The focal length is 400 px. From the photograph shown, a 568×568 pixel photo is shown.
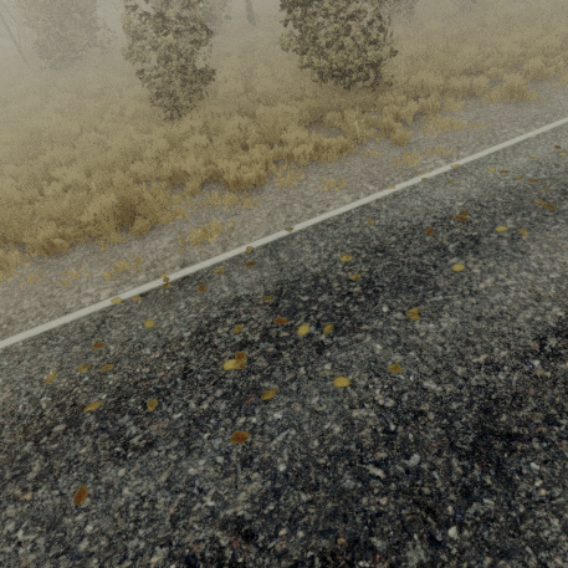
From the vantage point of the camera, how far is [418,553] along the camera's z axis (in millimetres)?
2661

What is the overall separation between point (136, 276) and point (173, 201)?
2025mm

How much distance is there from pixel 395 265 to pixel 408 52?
32.5 ft

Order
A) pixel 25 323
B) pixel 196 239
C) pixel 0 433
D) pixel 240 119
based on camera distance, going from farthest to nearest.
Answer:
1. pixel 240 119
2. pixel 196 239
3. pixel 25 323
4. pixel 0 433

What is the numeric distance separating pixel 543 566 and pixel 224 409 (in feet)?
8.30

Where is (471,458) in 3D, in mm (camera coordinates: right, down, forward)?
(1430, 1322, 3052)

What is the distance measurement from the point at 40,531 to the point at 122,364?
1.56 meters

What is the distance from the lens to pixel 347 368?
150 inches

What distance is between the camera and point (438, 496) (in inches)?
114

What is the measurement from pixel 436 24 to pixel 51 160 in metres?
13.3

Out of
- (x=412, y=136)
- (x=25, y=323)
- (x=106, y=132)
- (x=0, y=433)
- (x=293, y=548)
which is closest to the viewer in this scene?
(x=293, y=548)

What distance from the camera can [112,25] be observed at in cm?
2656

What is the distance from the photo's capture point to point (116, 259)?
20.2 ft

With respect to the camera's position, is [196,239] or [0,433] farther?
[196,239]

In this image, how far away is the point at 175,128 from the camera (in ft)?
29.4

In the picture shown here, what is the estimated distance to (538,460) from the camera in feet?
9.77

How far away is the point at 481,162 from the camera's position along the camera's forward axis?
6.59 m

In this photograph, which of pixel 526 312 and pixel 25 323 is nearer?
pixel 526 312

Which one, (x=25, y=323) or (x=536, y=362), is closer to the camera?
(x=536, y=362)

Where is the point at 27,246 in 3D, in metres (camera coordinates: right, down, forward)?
(-4.16, -0.61, 6.48)

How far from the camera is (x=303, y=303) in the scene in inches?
180

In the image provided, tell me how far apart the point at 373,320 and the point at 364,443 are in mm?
1360

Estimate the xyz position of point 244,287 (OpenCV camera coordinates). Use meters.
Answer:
(-0.49, 0.04, 4.95)
